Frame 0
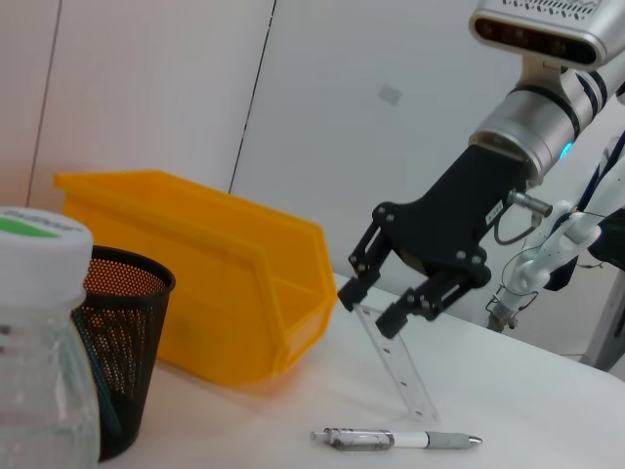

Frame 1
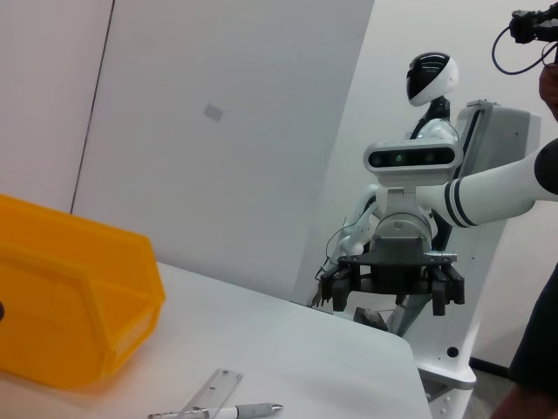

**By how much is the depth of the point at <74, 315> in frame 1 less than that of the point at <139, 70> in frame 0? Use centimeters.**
18.1 cm

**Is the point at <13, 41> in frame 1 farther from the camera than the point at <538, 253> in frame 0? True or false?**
false

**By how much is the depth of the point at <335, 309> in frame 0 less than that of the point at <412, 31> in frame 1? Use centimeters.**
180.9 cm

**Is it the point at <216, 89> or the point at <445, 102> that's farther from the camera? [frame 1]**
the point at <445, 102>

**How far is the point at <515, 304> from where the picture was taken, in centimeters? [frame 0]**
185.2 cm

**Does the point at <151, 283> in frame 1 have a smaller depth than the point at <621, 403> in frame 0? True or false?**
true

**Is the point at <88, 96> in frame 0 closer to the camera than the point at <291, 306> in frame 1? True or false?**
true

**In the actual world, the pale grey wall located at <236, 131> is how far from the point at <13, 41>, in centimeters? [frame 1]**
34.0 cm

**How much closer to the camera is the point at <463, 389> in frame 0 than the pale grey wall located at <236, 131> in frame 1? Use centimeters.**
28.8 cm

